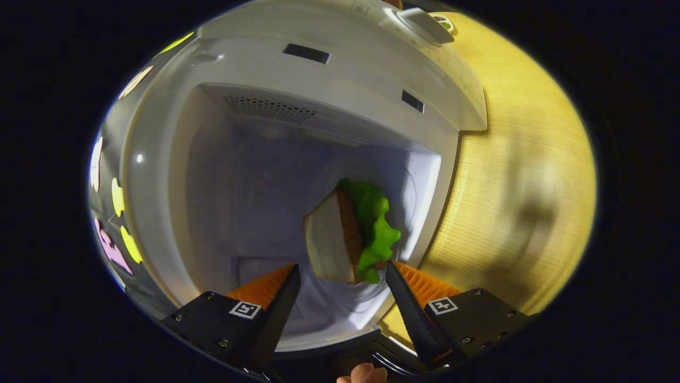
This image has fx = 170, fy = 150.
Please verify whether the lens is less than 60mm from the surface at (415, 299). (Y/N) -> N
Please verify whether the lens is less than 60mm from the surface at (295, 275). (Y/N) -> N
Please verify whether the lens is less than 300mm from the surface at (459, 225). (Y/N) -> Y
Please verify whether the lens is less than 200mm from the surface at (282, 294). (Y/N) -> Y
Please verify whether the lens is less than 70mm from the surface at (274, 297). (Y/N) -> N
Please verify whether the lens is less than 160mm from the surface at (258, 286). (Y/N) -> Y
